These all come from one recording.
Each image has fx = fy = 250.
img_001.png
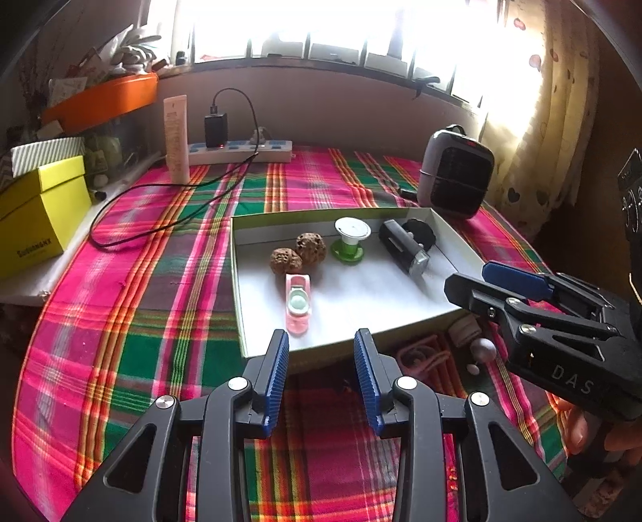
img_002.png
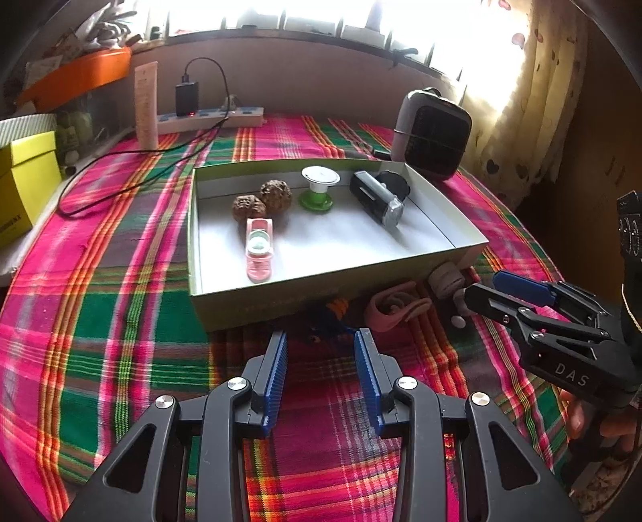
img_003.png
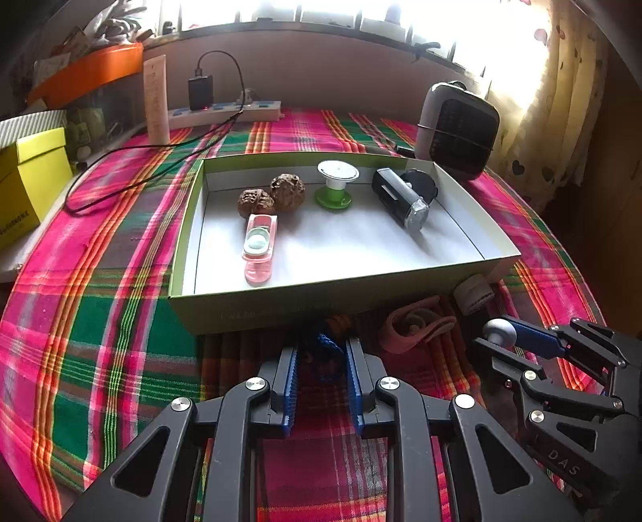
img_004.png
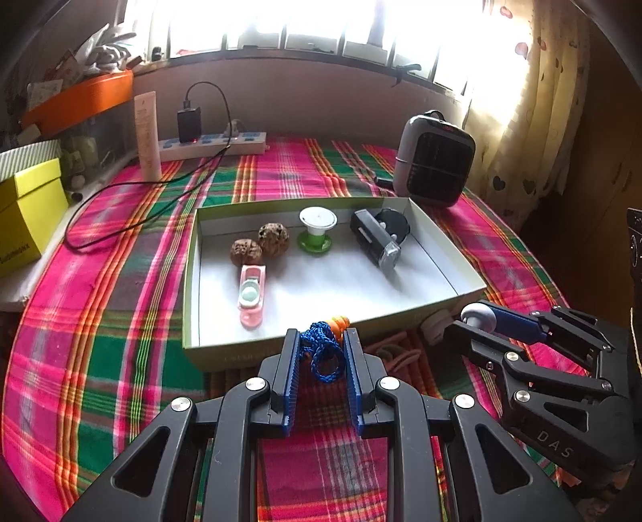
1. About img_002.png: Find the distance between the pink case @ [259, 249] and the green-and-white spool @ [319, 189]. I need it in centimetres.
From the pink case @ [259, 249] to the green-and-white spool @ [319, 189] it is 9.5 cm.
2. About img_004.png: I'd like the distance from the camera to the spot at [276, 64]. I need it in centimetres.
The photo places the spot at [276, 64] at a depth of 41.1 cm.
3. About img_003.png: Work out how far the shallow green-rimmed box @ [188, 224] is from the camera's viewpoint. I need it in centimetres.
The shallow green-rimmed box @ [188, 224] sits 13.5 cm from the camera.
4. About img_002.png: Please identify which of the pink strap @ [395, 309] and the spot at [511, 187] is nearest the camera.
Between the pink strap @ [395, 309] and the spot at [511, 187], the one that comes first in depth is the pink strap @ [395, 309].
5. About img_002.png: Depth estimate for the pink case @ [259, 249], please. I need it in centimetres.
The photo places the pink case @ [259, 249] at a depth of 15.0 cm.
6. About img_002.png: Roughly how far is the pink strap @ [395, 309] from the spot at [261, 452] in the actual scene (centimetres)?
Going straight from the pink strap @ [395, 309] to the spot at [261, 452] covers 11.3 cm.
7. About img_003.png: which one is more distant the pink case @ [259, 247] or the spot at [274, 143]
Comparing the pink case @ [259, 247] with the spot at [274, 143], the object at greater depth is the spot at [274, 143].
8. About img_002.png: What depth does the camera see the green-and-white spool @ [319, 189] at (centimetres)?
The range from the camera to the green-and-white spool @ [319, 189] is 21.4 cm.
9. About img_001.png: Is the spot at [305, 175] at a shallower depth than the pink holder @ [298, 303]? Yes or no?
No.
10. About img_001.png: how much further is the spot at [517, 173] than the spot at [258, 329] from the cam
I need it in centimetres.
The range offset of the spot at [517, 173] beyond the spot at [258, 329] is 38.4 cm.
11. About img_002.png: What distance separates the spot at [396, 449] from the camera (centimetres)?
Looking through the camera, the spot at [396, 449] is about 10.5 cm away.
